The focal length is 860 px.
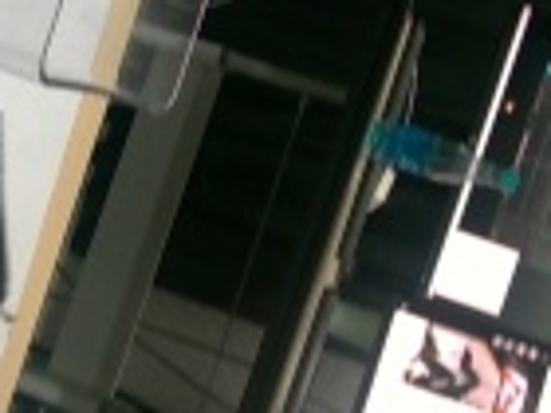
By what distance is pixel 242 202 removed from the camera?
216.6 centimetres

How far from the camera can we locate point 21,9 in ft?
0.61

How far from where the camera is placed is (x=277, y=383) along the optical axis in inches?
44.80

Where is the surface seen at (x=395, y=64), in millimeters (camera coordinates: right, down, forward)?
(161, -194, 1162)

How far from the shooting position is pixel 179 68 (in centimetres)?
23.9

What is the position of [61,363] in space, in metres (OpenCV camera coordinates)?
(-0.438, 0.316, 1.758)

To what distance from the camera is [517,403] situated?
1644 millimetres

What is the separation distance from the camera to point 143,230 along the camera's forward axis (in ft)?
5.65

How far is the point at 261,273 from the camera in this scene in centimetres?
229.9

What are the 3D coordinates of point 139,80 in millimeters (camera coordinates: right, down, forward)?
(-38, -36, 237)

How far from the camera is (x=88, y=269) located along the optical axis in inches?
69.09

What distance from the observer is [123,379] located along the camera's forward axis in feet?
7.42
